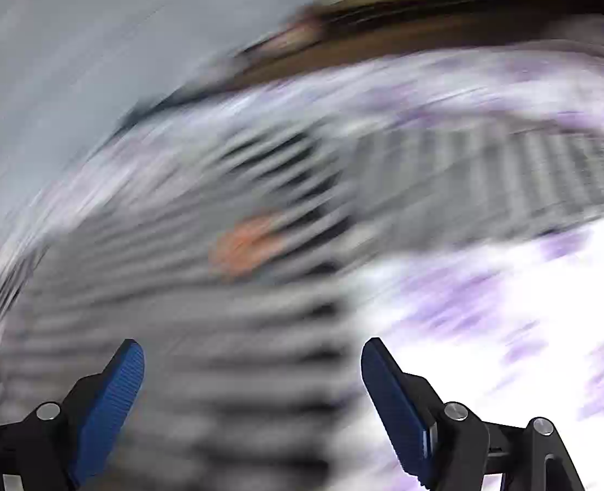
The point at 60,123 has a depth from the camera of 61 cm.
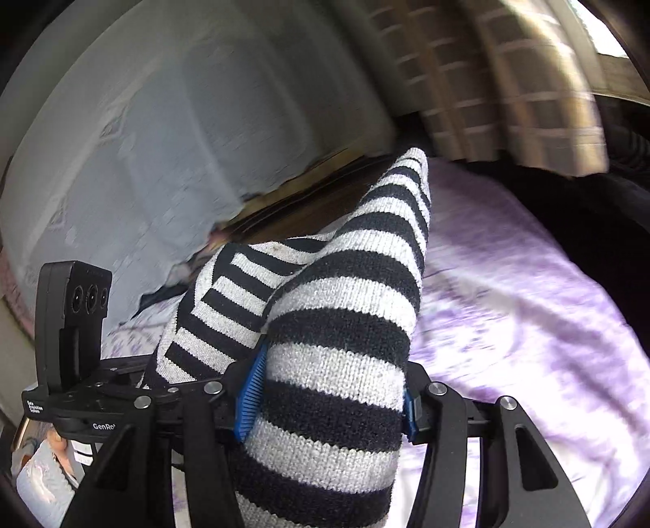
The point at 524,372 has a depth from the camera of 13 cm.
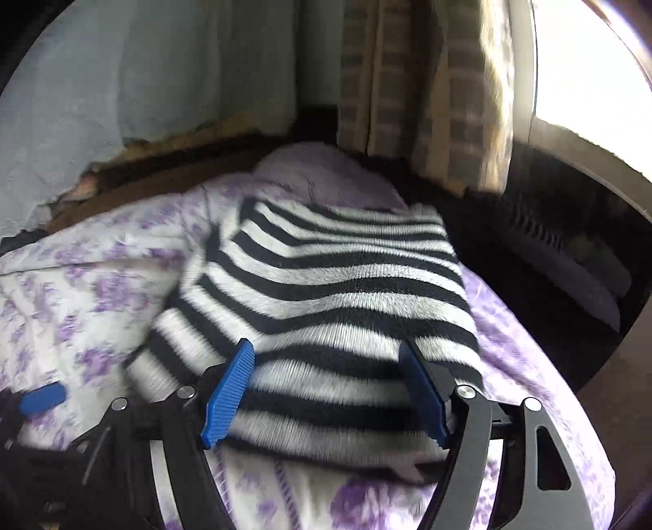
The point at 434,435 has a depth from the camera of 6 cm.
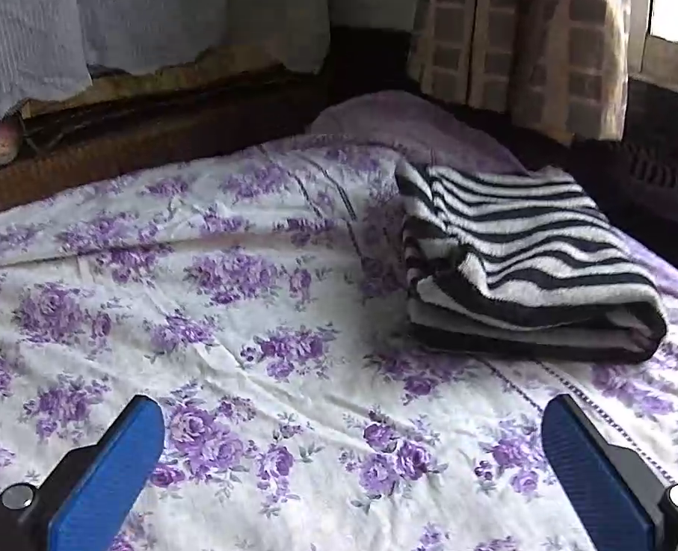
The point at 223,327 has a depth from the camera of 31 cm.
